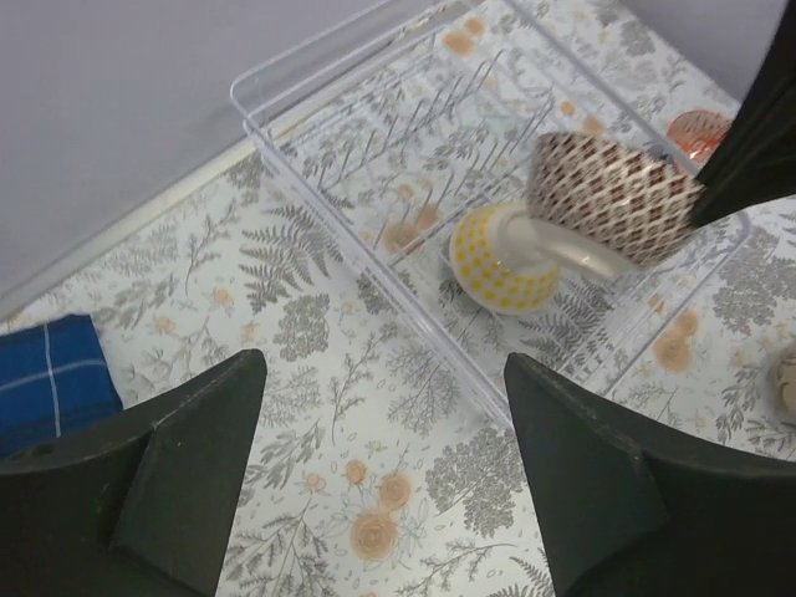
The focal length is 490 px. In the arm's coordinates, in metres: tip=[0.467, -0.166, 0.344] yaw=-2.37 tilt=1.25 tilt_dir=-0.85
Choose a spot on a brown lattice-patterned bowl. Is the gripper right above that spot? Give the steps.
Brown lattice-patterned bowl: at (598, 187)
Where the gripper would land: (337, 448)
Offset right in the picture ≈ 0.126 m
Offset up in the picture ≈ 0.116 m
Picture right, in the arm's axes = (cos(yaw), sin(yaw)) = (cos(-2.37), sin(-2.37)) = (-0.717, -0.697)
Picture up, in the arm's axes = (-sin(yaw), cos(yaw)) = (0.697, -0.717)
Move = offset right * picture right + offset up * picture up = 0.126 * (-0.717, -0.697) + 0.116 * (0.697, -0.717) = (-0.009, -0.171) m
Goal = tip + move = (0.467, -0.166) + (-0.009, -0.171) = (0.458, -0.337) m
Length of the move = sqrt((-0.009)^2 + (-0.171)^2) = 0.171 m
Lined up (within 0.02 m)? 0.171 >= 0.02, so no
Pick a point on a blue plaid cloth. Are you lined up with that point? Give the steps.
Blue plaid cloth: at (56, 386)
Where the gripper would land: (337, 448)
Offset right in the picture ≈ -0.235 m
Offset up in the picture ≈ 0.043 m
Picture right, in the arm's axes = (cos(yaw), sin(yaw)) = (cos(-2.37), sin(-2.37)) = (-0.717, -0.697)
Picture up, in the arm's axes = (-sin(yaw), cos(yaw)) = (0.697, -0.717)
Move = offset right * picture right + offset up * picture up = -0.235 * (-0.717, -0.697) + 0.043 * (0.697, -0.717) = (0.198, 0.133) m
Goal = tip + move = (0.467, -0.166) + (0.198, 0.133) = (0.665, -0.033) m
Length of the move = sqrt(0.198^2 + 0.133^2) = 0.239 m
Lined up (within 0.02 m)? 0.239 >= 0.02, so no
